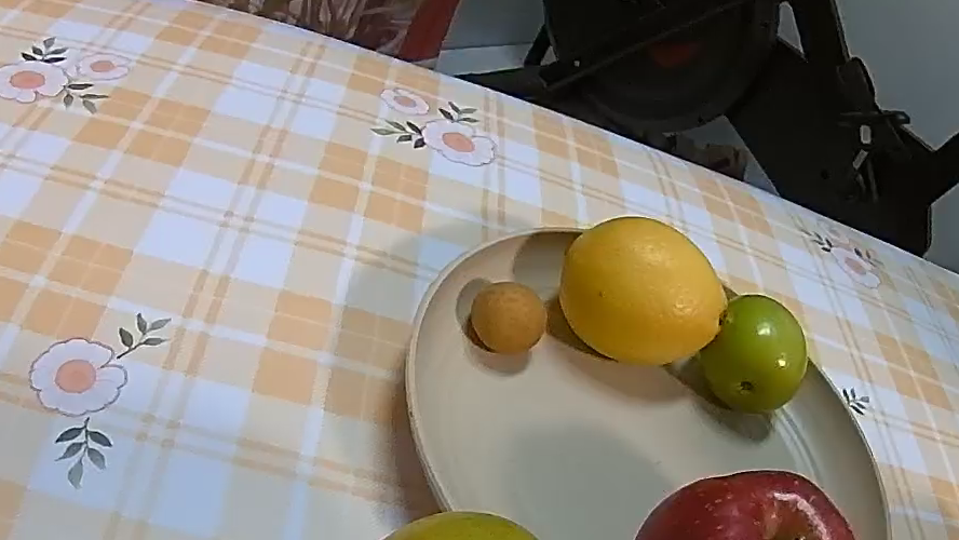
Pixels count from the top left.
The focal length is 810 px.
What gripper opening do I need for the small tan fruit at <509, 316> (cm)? about 2.8cm
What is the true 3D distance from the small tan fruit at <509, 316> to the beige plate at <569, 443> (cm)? about 4.9cm
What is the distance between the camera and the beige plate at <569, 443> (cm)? about 28.2cm
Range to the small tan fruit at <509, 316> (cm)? about 28.4cm
